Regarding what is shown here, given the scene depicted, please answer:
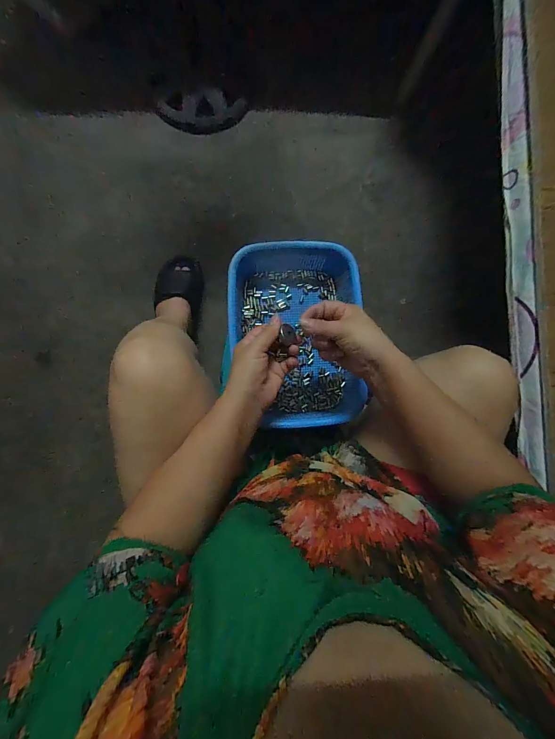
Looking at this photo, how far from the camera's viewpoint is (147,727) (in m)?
0.150

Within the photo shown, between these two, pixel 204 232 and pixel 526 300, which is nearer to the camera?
pixel 526 300

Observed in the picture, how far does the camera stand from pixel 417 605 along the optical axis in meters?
0.209

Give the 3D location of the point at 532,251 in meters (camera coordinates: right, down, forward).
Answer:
(0.384, -0.178, 0.474)

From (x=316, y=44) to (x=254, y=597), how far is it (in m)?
1.128

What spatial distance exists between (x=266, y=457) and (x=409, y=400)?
0.240 metres

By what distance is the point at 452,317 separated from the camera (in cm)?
80.0

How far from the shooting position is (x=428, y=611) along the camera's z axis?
0.672 ft

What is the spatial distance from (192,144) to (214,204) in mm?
166

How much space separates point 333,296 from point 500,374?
28.2cm

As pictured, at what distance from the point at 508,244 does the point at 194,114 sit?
857 millimetres

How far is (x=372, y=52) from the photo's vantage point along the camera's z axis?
0.756 m

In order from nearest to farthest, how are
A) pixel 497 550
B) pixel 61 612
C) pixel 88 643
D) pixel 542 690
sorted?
pixel 542 690
pixel 88 643
pixel 61 612
pixel 497 550

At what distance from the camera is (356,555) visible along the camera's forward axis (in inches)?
10.30

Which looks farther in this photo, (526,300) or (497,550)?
(526,300)

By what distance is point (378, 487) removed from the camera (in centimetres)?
43.2

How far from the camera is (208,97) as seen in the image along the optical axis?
2.794ft

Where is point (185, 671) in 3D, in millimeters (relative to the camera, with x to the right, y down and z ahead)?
(-51, 169, 176)

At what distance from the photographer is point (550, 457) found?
0.444m

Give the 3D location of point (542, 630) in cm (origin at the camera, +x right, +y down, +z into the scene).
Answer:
(16.8, 16.6, 19.9)

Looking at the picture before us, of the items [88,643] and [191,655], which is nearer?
[191,655]

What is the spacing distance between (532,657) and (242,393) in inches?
12.13

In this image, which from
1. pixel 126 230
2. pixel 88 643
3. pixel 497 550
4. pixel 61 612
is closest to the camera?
pixel 88 643
